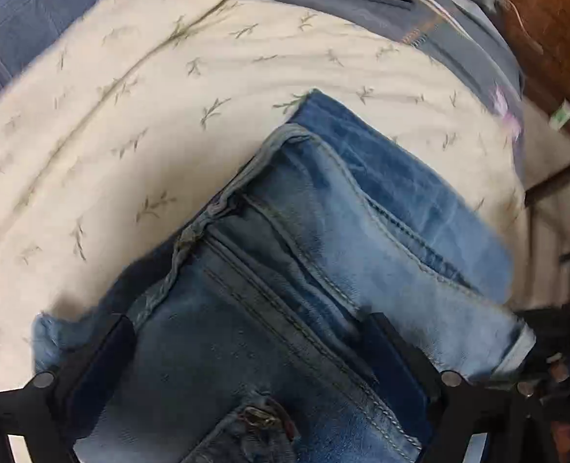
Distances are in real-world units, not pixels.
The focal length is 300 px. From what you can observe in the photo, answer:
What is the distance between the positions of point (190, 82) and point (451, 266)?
0.21 metres

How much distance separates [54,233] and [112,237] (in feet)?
0.17

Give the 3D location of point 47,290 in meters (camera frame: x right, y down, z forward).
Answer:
(-0.152, 0.039, 0.147)

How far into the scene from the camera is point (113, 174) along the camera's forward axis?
0.550 feet

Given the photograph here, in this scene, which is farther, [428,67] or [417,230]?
[428,67]

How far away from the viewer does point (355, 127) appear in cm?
17.0

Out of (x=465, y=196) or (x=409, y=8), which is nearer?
(x=465, y=196)

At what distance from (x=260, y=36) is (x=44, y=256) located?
237 millimetres

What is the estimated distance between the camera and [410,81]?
22.0 centimetres

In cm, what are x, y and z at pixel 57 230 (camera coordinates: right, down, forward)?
(-15.0, -0.1, 15.8)

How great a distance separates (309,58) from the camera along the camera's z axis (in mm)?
209

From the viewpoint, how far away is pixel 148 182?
0.17 metres

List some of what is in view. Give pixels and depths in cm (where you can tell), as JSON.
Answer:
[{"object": "cream leaf-print cover", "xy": [91, 148], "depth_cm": 17.2}, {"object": "blue jeans", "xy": [302, 284]}]

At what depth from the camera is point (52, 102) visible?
172 mm

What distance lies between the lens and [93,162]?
0.17m

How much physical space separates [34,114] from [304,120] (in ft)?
0.71

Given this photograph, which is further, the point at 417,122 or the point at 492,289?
the point at 417,122

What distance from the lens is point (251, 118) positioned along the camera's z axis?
0.18m
